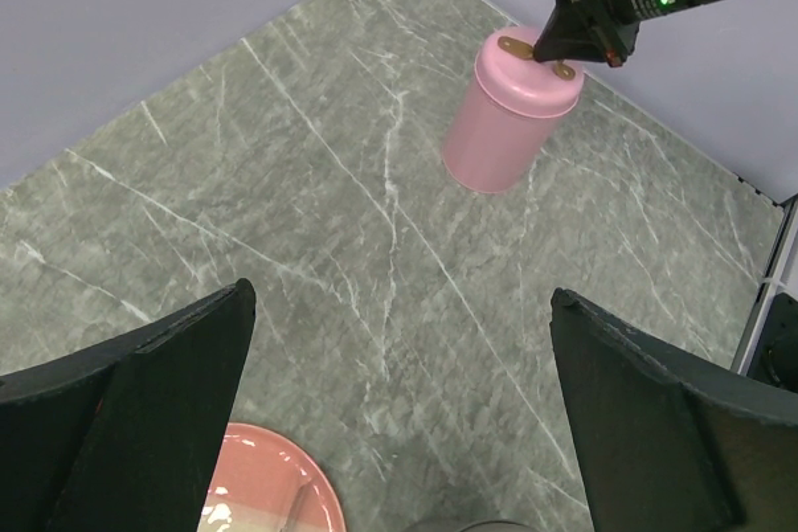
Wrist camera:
Report fingertip-to-pink cylindrical lunch box at x=496, y=127 range. Measure in millimeters. Number only.
Answer:
410
How far ahead along the tool axis is the pink plate at x=264, y=499 from the TCP? Measure in millimeters. Number only.
Answer:
18
left or right of the jaws: the pink plate at x=264, y=499
Answer:
left
